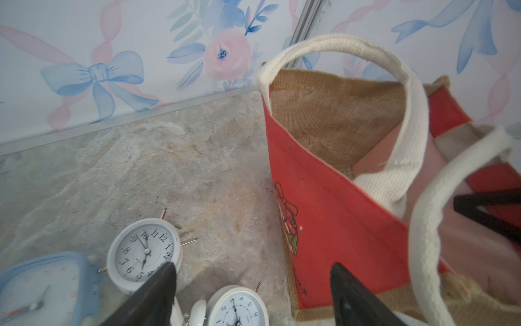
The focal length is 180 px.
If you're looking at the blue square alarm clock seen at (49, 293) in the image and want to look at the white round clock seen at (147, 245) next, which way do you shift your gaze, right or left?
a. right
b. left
a. right
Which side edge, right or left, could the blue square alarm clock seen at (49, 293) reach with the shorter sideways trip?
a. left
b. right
a. left
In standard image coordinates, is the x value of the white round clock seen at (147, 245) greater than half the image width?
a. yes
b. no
b. no
